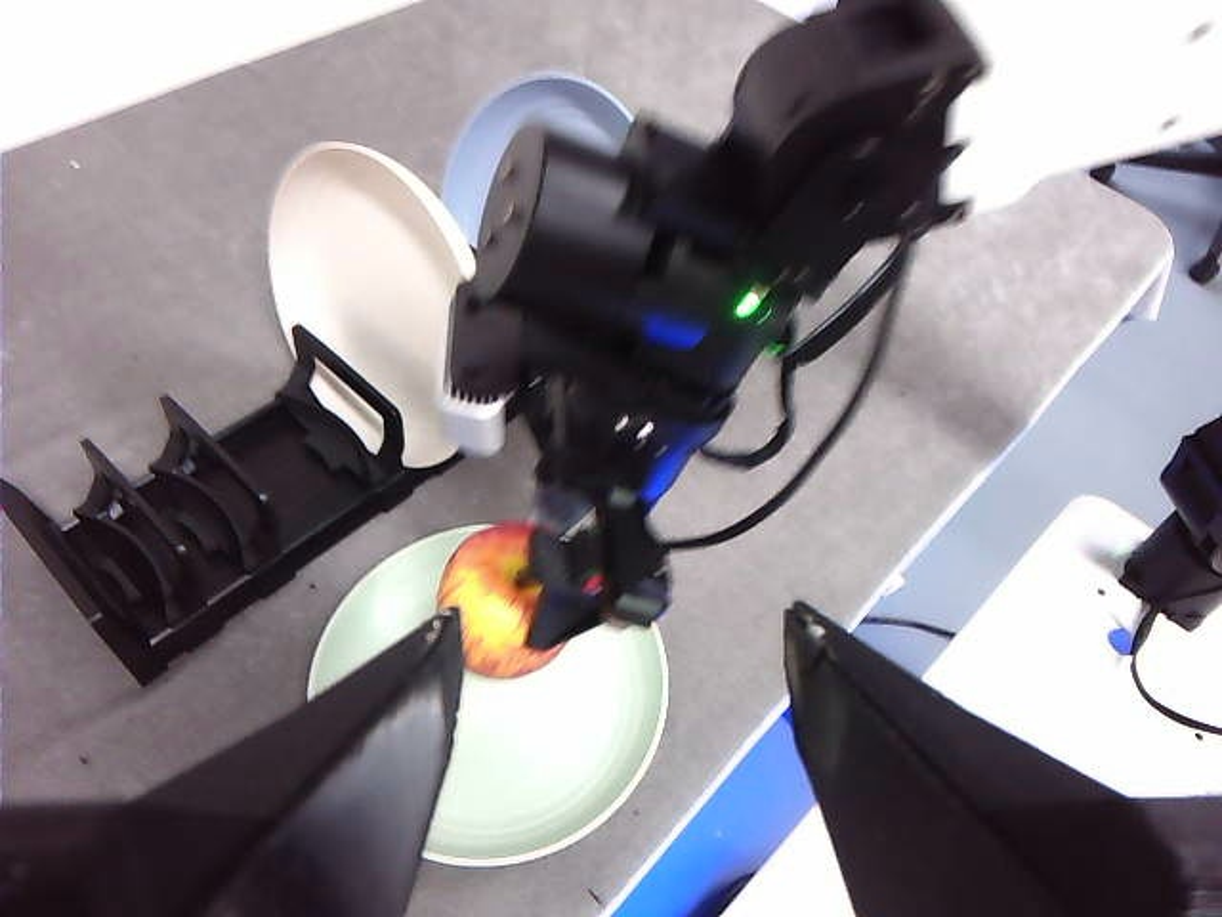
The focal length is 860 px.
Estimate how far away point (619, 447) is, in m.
0.342
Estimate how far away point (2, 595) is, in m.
0.519
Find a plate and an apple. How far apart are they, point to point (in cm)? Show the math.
Plate: at (554, 744), depth ≈ 49.5 cm
Apple: at (485, 583), depth ≈ 47.8 cm
Difference in the image plane ≈ 10.1 cm
Depth difference = 49.5 − 47.8 = 1.7 cm
Total distance = √(difference in the image plane² + depth difference²) = √(10.1² + 1.7²) = 10.2 cm
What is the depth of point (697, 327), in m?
0.294
